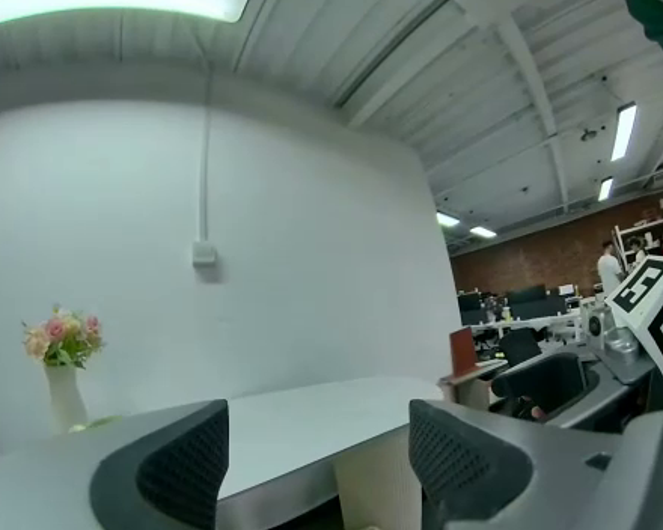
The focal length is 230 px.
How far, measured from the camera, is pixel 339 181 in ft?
4.639

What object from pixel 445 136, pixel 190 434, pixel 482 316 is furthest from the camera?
pixel 482 316

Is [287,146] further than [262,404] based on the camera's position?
Yes

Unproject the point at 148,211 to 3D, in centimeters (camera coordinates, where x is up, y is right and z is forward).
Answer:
(23.4, -72.5, 75.2)

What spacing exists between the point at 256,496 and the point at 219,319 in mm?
774

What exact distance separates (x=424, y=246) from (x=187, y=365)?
1783 millimetres

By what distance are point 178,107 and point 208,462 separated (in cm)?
145.8

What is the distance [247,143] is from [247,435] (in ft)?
4.202

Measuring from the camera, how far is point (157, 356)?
64.0cm

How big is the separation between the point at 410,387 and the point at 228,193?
1085 mm

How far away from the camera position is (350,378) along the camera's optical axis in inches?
42.12

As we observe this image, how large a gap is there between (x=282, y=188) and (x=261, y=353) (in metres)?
0.815

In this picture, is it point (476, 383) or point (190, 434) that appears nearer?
point (190, 434)

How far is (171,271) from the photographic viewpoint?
750 mm

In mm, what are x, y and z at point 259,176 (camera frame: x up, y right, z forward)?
(451, -354, 1091)

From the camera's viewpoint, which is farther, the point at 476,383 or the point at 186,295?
the point at 476,383

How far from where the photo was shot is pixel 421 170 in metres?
2.216

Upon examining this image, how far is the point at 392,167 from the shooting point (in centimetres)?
186.5

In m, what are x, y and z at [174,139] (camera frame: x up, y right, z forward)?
(0.618, -0.727, 0.883)

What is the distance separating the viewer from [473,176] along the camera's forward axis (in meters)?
2.962

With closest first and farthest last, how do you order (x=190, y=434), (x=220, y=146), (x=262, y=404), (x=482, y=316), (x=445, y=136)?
(x=190, y=434) < (x=262, y=404) < (x=220, y=146) < (x=445, y=136) < (x=482, y=316)

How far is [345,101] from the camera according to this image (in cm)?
164.5

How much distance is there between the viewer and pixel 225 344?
791mm
